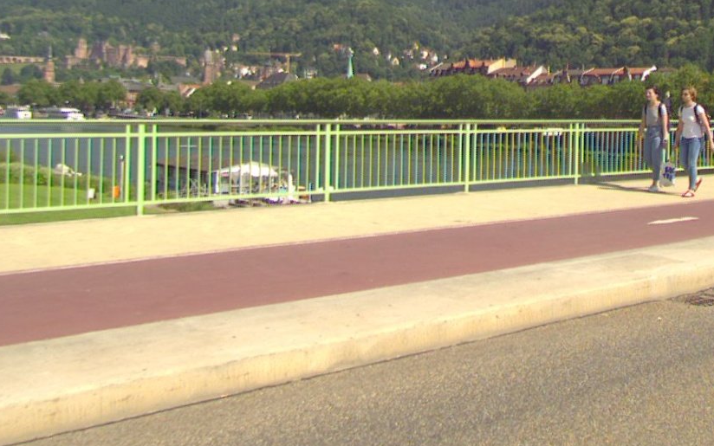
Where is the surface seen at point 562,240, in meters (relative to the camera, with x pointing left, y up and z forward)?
(-2.05, -0.17, 8.47)

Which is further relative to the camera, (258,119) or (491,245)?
(258,119)

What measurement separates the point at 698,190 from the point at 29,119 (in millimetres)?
9523

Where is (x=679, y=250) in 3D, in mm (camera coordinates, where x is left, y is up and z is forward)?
(-3042, -263, 7944)

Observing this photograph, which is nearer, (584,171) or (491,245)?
(491,245)

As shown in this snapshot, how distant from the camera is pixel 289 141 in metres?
10.9

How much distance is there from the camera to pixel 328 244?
815 centimetres

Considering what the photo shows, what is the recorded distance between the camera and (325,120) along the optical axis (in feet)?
36.7

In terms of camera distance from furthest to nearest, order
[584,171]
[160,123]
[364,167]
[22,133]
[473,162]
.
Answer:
[584,171] → [473,162] → [364,167] → [160,123] → [22,133]

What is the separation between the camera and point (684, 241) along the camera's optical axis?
334 inches

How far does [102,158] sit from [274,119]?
6.93 feet

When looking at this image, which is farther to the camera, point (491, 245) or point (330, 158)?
point (330, 158)

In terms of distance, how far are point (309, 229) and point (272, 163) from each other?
7.12 feet

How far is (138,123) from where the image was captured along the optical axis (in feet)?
32.2

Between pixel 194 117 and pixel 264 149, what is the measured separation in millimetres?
964

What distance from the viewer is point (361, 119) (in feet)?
37.3

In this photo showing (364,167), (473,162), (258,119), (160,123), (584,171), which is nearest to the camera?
(160,123)

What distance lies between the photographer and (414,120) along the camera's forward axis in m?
12.0

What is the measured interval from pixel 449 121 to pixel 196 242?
516 centimetres

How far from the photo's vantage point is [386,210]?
34.9 feet

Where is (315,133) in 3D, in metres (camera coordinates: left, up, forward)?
(0.52, 1.10, 11.05)

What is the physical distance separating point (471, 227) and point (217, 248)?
282cm

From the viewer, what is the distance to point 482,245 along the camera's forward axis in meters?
8.18
